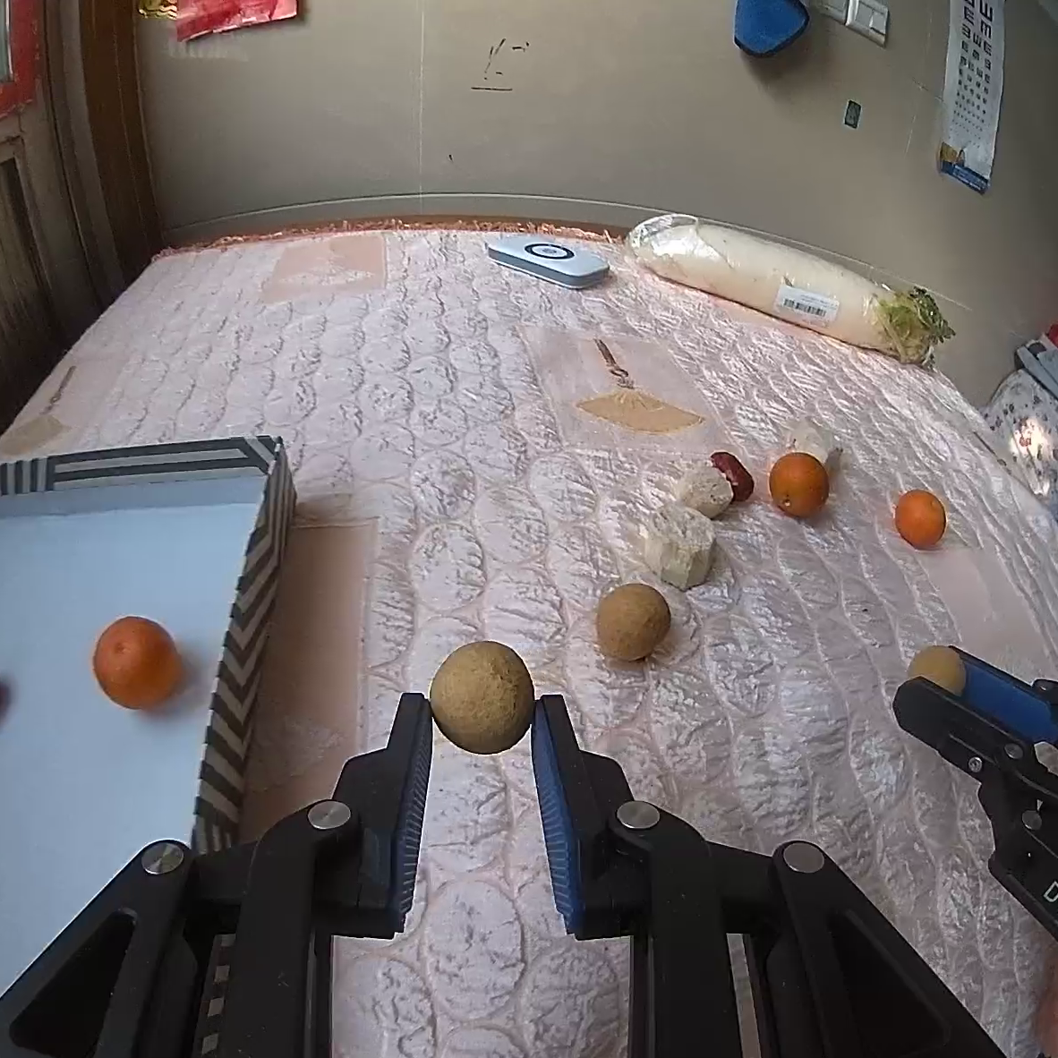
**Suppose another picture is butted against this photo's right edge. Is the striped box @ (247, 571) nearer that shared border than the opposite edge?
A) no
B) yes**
A) no

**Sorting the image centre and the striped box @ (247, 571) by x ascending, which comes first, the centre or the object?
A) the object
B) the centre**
A) the object

